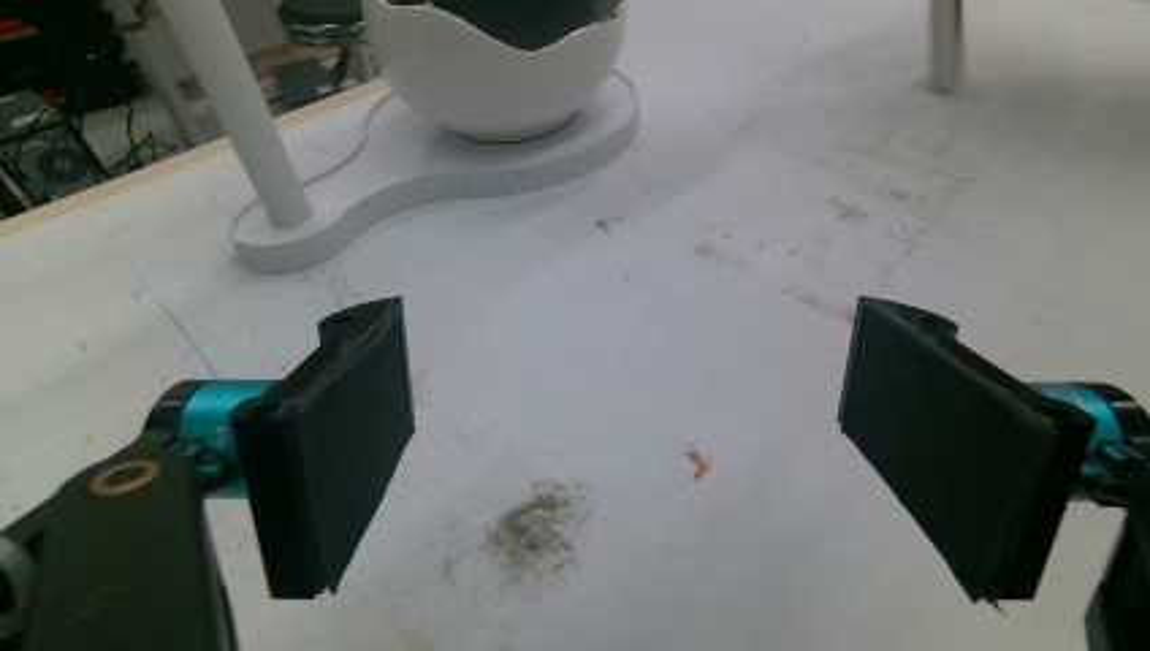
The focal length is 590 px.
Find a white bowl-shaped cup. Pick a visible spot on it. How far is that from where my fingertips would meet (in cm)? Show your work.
Where the fingertips would meet: at (625, 364), depth ≈ 11.4 cm
White bowl-shaped cup: at (500, 93), depth ≈ 28.7 cm
Forward = object depth - fingertip depth = 28.7 - 11.4 = 17.3 cm
Right of the fingertips ≈ -4.6 cm
Down from the fingertips ≈ -12.1 cm
Distance = √(forward² + right² + down²) = √(17.3² + (-4.6)² + (-12.1)²) = 21.6 cm
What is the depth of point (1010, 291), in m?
0.236
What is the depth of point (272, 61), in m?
2.105
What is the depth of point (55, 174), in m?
1.300
